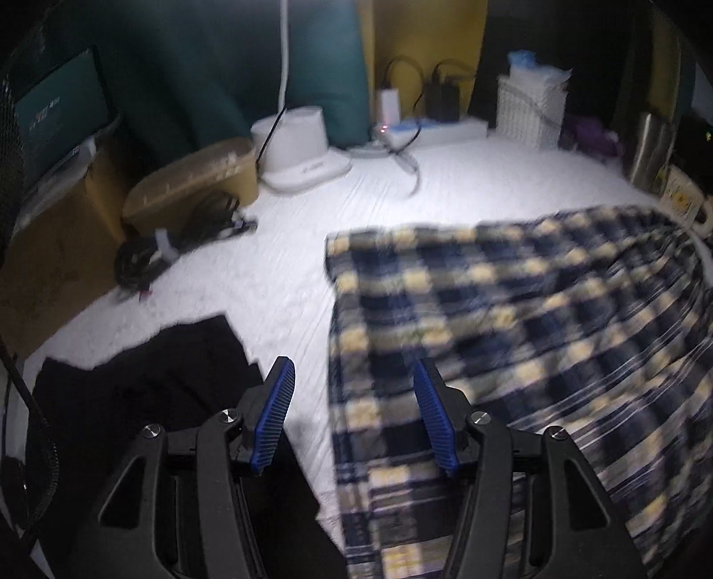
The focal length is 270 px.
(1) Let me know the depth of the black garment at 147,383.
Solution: 12 centimetres.
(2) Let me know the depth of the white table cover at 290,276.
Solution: 20 centimetres.
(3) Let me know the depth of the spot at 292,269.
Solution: 21 centimetres.
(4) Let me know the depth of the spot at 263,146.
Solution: 27 centimetres.
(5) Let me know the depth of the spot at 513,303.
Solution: 16 centimetres.
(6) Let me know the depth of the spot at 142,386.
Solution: 12 centimetres.
